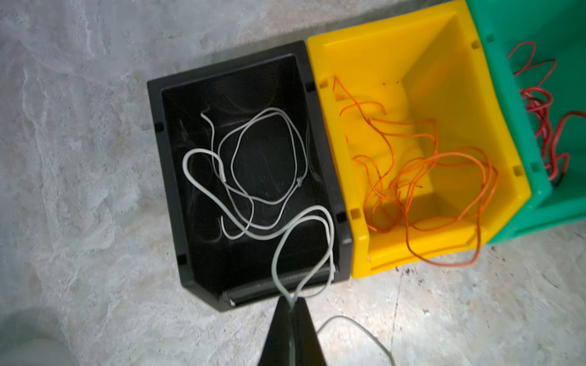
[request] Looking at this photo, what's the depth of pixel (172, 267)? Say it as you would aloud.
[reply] Nine inches.
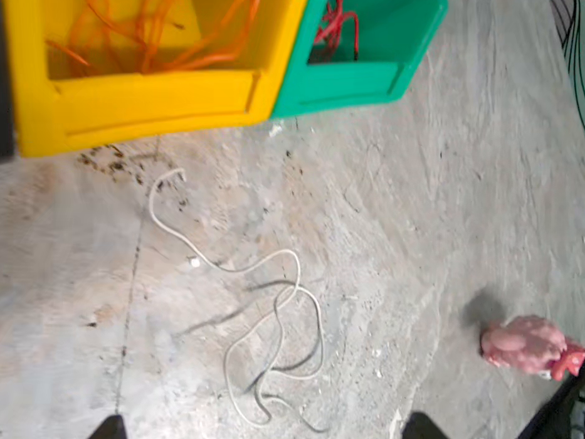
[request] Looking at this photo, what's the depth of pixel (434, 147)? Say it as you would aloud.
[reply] Fifteen inches.
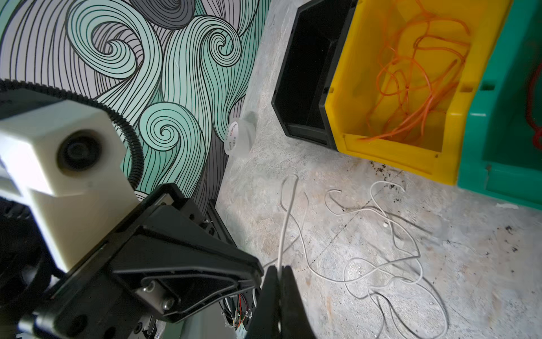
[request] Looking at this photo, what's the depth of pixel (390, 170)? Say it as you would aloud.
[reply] Nine inches.
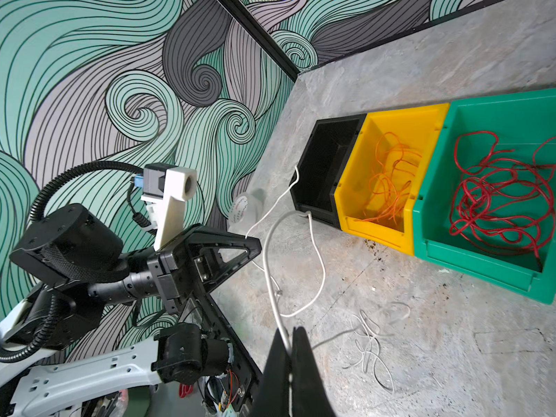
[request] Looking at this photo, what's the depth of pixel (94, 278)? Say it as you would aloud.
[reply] Ten inches.
